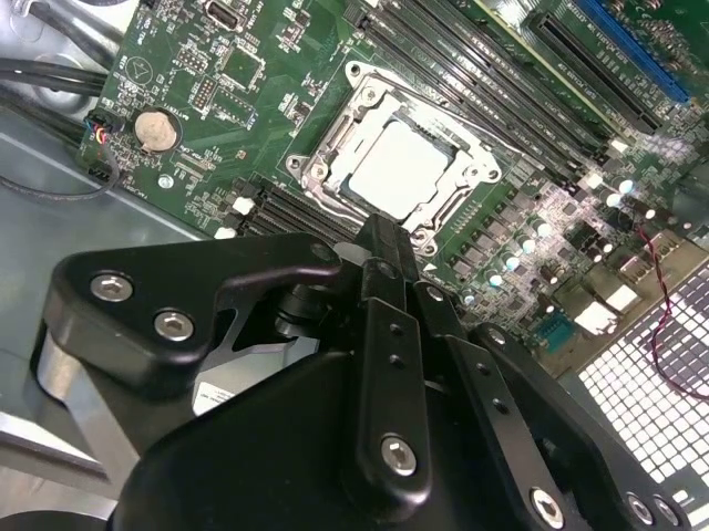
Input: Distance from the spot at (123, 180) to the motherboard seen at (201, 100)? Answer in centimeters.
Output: 6.3 cm.
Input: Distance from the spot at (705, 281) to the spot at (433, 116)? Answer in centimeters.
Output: 17.3 cm.
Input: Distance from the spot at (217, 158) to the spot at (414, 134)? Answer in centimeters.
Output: 10.5 cm.
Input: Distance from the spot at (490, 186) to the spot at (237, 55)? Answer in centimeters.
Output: 15.1 cm.
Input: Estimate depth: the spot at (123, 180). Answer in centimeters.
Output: 23.6 cm.
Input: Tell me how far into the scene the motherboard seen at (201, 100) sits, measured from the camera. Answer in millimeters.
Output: 218 mm.
